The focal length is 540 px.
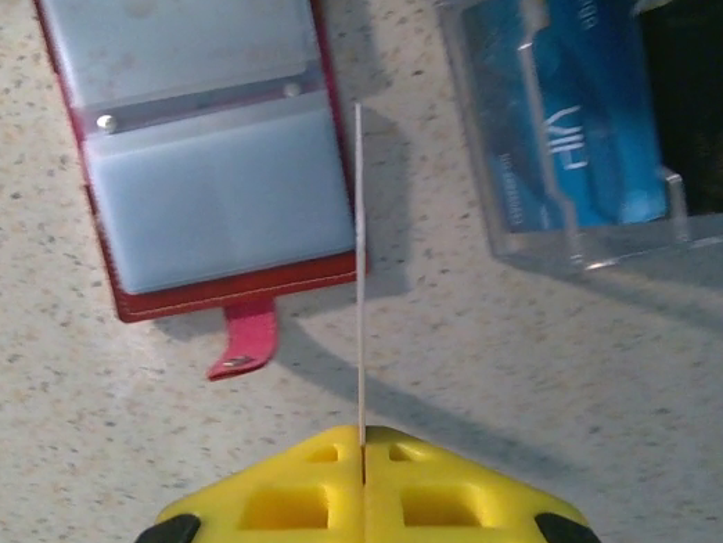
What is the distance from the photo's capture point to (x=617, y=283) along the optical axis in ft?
0.750

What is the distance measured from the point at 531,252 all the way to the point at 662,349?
0.254ft

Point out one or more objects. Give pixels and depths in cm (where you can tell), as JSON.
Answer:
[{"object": "open card holder", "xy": [189, 110], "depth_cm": 20.1}, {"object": "clear box", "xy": [618, 96]}, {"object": "thin credit card", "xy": [359, 276]}]

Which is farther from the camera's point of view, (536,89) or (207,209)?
(207,209)

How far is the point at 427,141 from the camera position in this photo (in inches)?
8.44

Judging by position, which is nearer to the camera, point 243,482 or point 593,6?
point 243,482

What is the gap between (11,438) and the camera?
237mm

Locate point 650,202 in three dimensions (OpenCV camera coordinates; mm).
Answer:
(94, -22, 175)

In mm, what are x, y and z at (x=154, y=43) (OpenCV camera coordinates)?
(-76, -84, 195)

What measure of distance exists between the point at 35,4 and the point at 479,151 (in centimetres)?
17.8

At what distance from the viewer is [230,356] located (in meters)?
0.210

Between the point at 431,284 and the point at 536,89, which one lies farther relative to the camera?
the point at 431,284

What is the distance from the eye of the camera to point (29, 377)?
0.758 ft

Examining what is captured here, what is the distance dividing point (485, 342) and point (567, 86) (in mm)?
108

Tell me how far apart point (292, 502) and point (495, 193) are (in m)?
0.166

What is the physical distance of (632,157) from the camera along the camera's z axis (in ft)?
0.572

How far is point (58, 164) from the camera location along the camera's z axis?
212mm

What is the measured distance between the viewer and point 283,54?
198mm
